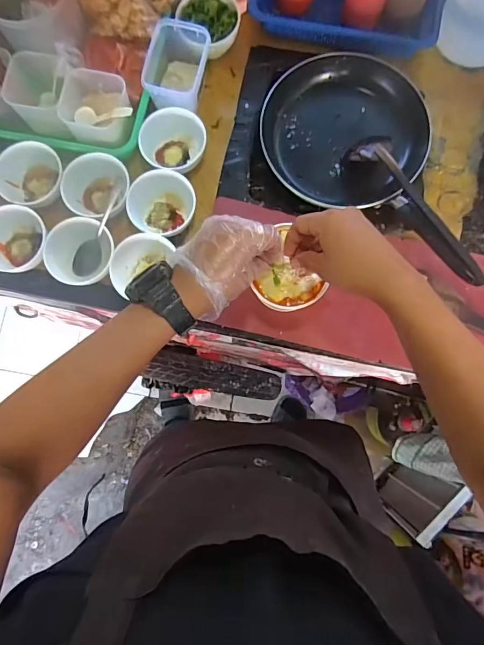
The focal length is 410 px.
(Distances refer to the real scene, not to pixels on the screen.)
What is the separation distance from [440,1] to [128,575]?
0.794 metres

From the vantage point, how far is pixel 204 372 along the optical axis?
945mm

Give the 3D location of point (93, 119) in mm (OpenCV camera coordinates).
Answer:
(-212, -290, 586)

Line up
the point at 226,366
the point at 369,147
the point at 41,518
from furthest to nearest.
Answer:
the point at 41,518, the point at 226,366, the point at 369,147

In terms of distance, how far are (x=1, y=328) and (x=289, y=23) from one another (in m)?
1.341

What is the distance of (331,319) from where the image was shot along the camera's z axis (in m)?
0.585

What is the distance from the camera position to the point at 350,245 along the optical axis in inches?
15.76

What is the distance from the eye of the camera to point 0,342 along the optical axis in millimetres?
1465

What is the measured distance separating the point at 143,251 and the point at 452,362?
16.08 inches

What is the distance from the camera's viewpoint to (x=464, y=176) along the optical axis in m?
0.601

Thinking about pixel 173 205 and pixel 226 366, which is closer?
pixel 173 205

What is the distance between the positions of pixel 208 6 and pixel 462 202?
0.472 metres

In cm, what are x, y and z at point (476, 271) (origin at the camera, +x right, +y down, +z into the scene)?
(27.1, -6.0, 47.5)

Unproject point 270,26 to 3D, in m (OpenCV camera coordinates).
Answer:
(0.043, -0.448, 0.619)

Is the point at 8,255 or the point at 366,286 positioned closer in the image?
the point at 366,286

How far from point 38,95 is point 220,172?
298 millimetres

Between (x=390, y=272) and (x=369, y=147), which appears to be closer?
(x=390, y=272)

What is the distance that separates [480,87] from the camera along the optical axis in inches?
24.24

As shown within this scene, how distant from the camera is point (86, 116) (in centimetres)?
58.0

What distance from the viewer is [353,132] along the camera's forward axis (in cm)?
61.1

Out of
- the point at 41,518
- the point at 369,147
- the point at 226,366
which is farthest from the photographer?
the point at 41,518

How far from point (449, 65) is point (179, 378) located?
0.755 metres

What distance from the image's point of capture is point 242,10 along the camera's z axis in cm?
60.6
